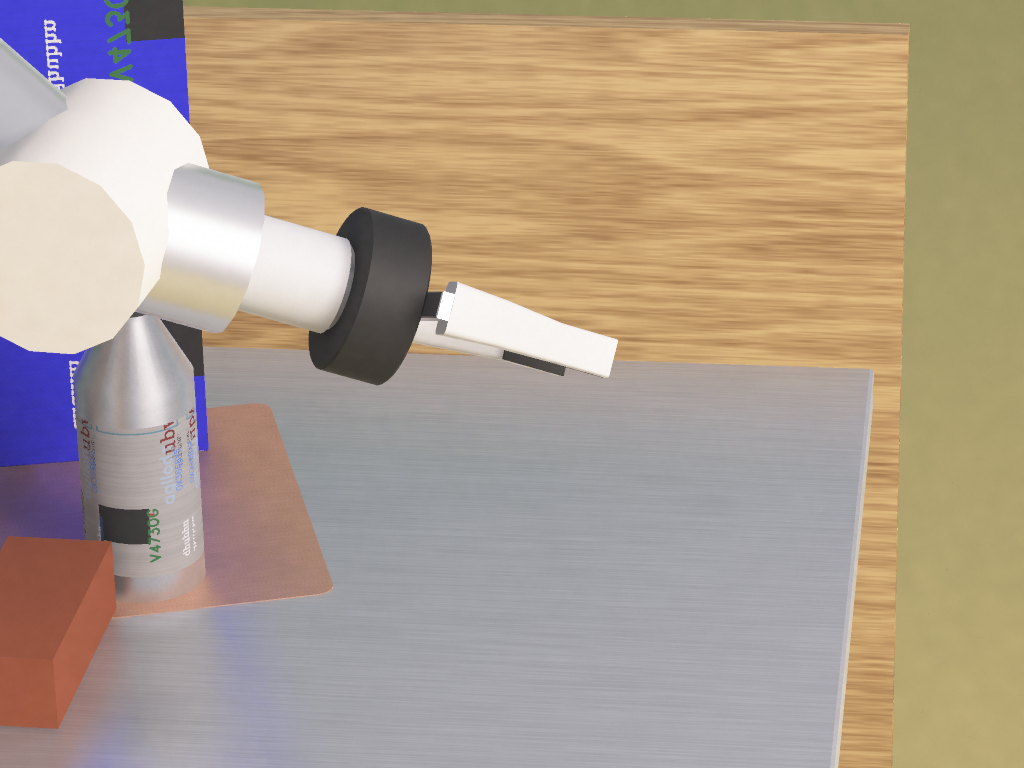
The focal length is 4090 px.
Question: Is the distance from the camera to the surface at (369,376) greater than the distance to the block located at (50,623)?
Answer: no

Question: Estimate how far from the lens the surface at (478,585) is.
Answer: approx. 2.14 metres

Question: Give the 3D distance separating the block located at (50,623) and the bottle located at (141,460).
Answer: approx. 0.11 metres

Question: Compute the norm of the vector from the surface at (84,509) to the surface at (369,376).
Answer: approx. 0.42 metres

